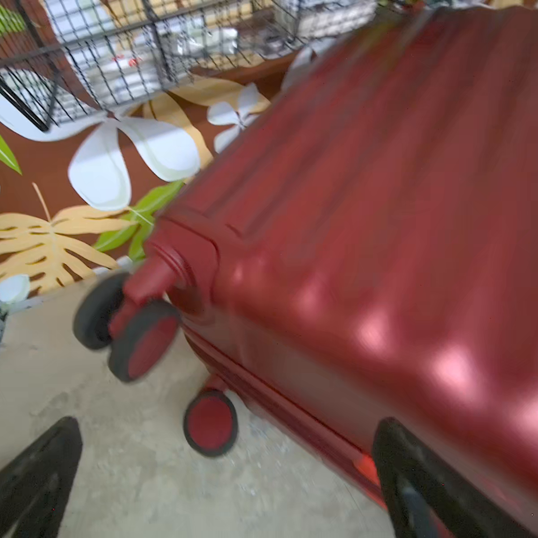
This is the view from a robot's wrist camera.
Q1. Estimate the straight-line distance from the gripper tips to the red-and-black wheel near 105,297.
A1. About 11.9 centimeters.

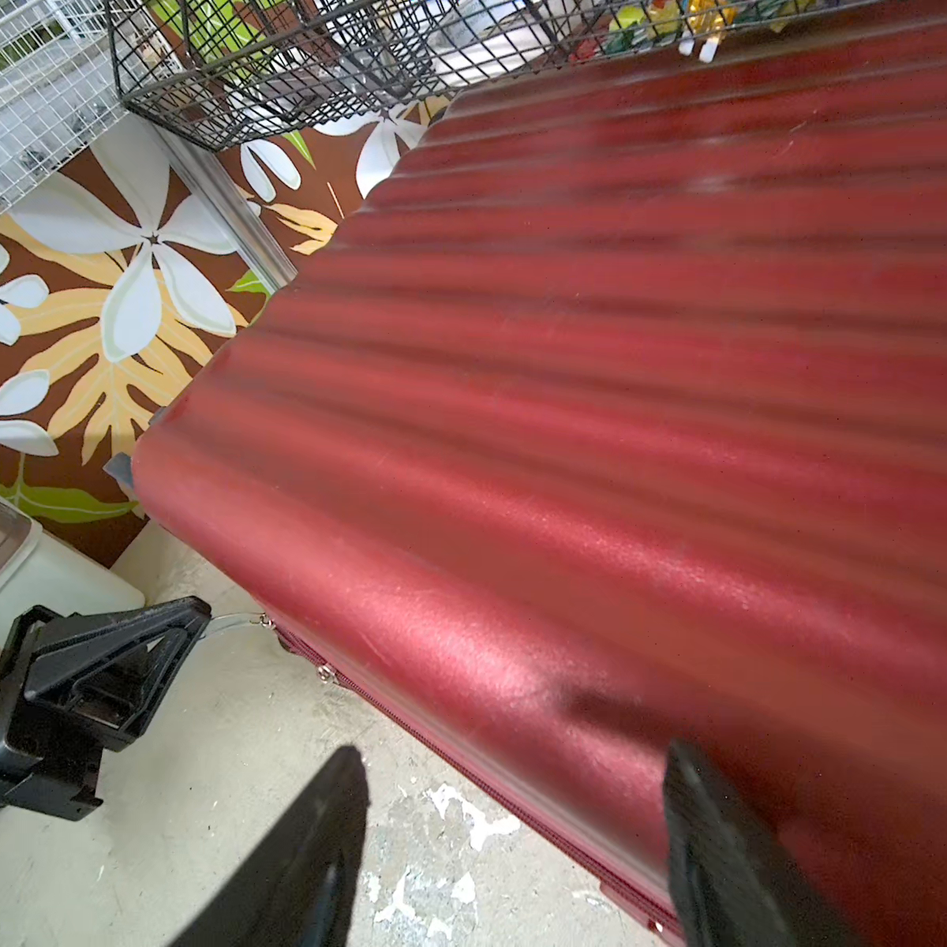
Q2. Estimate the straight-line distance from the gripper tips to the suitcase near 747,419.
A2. About 8.7 centimeters.

